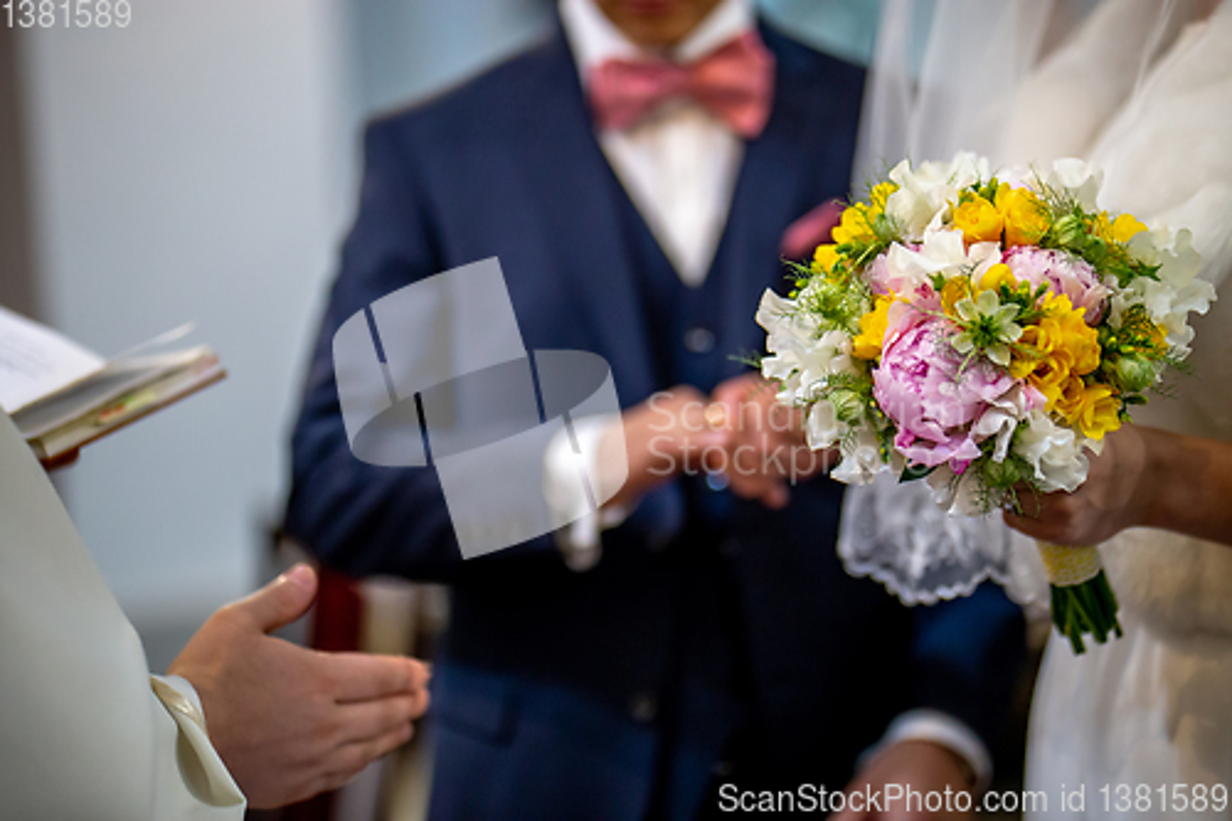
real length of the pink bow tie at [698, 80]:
12.9 centimeters
